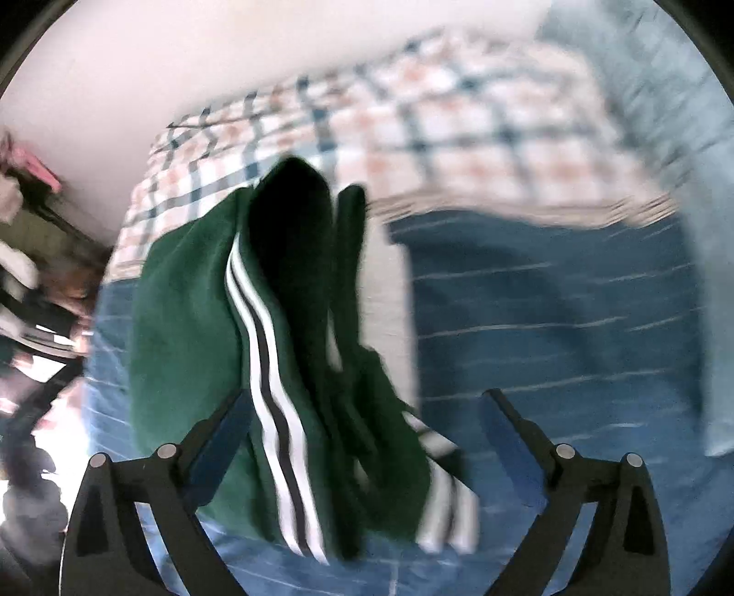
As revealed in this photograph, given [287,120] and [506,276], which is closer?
[506,276]

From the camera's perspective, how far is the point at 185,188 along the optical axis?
0.969 ft

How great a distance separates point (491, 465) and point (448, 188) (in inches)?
8.34

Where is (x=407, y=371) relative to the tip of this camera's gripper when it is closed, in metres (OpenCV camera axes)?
(0.026, 0.006, 0.052)

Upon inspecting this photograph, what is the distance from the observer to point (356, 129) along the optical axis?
0.252 metres

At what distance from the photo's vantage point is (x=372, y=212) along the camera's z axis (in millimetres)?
219

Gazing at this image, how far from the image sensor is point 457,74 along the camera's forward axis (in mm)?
234

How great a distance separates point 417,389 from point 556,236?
15.9 cm

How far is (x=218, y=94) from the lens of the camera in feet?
1.238

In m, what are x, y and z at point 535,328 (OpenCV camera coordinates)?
(0.117, 0.016, 0.170)

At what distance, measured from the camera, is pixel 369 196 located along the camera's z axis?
0.224 metres

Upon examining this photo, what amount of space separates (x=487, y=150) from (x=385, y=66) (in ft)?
0.647

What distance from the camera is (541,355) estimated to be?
16.3 centimetres

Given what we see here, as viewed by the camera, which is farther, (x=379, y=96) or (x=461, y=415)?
(x=379, y=96)

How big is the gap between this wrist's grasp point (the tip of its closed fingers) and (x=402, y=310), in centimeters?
7.7

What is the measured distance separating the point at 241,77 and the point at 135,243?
382 mm

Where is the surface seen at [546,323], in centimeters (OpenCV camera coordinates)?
(12.5, 1.2, 16.8)

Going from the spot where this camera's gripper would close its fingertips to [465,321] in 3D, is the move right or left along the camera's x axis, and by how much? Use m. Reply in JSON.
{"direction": "right", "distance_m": 0.067}

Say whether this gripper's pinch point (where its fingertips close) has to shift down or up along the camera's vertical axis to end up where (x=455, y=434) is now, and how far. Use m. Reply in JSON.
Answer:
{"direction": "down", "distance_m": 0.046}

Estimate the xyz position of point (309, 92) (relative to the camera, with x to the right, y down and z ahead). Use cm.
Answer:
(-7.5, -28.3, 29.3)

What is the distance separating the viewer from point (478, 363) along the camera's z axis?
0.173 metres

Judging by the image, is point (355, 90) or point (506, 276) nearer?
point (506, 276)

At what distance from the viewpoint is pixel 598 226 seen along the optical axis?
0.175m

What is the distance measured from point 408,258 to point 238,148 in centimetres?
26.4

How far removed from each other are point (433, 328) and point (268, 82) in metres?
0.467
